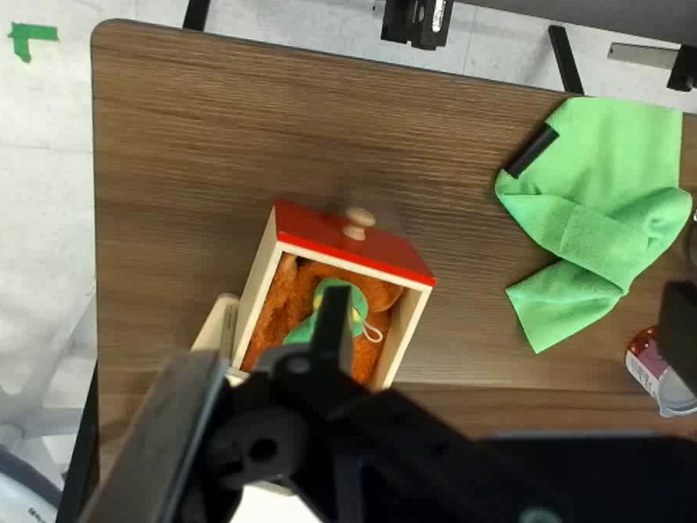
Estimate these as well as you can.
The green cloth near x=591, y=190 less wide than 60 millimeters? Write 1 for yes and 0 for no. 0
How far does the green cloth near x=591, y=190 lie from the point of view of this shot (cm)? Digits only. 48.8
